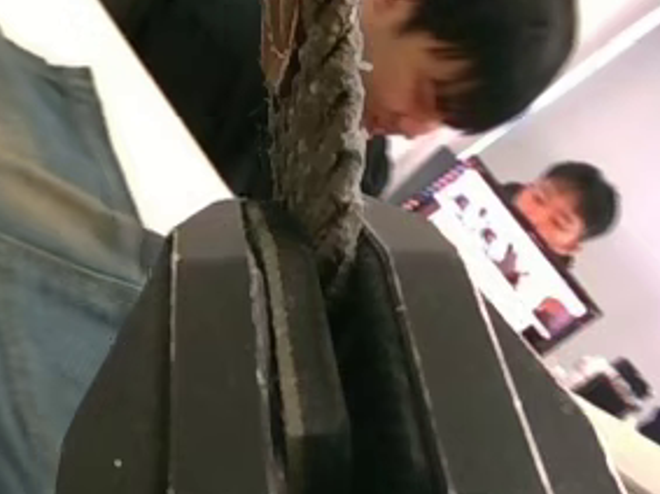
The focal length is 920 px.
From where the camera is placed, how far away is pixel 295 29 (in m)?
0.080

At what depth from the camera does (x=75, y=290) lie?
1.224ft

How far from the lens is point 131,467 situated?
0.195 ft

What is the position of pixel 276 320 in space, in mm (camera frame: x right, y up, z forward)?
(-4, -6, 69)

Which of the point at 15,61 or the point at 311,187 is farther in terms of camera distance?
the point at 15,61

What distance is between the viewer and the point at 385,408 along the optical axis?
64mm

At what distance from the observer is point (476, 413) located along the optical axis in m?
0.063

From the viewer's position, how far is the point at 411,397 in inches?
2.51

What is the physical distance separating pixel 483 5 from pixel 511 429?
3.117 ft

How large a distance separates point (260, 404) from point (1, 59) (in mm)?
456

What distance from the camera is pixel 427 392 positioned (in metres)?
0.063

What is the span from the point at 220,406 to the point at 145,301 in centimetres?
1.4

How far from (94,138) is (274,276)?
47.3cm

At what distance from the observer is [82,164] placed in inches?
19.04

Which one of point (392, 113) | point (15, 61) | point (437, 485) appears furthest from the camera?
point (392, 113)

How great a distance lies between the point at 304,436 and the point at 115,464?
1.3cm

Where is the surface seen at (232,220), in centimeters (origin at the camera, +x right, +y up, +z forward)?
(-0.9, 0.2, 8.0)

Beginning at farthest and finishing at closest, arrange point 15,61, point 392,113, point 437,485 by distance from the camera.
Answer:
point 392,113
point 15,61
point 437,485

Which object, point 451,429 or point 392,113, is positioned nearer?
point 451,429

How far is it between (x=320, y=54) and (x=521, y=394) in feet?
0.106

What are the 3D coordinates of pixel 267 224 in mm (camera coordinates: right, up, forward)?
(-6, 2, 80)

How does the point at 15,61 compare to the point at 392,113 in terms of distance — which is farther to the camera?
the point at 392,113

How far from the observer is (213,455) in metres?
0.058
